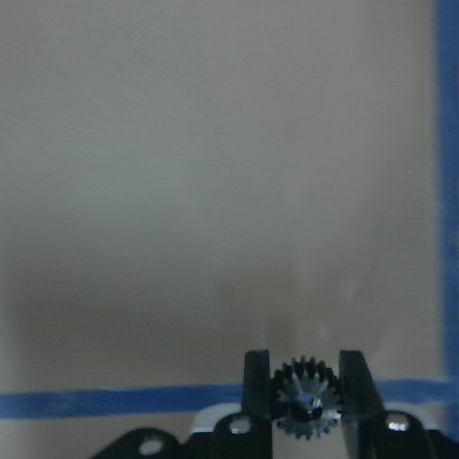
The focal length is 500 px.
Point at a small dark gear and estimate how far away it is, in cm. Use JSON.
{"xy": [306, 386], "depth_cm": 15.4}
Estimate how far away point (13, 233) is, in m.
0.204
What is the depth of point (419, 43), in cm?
18.8
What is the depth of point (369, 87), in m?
0.191
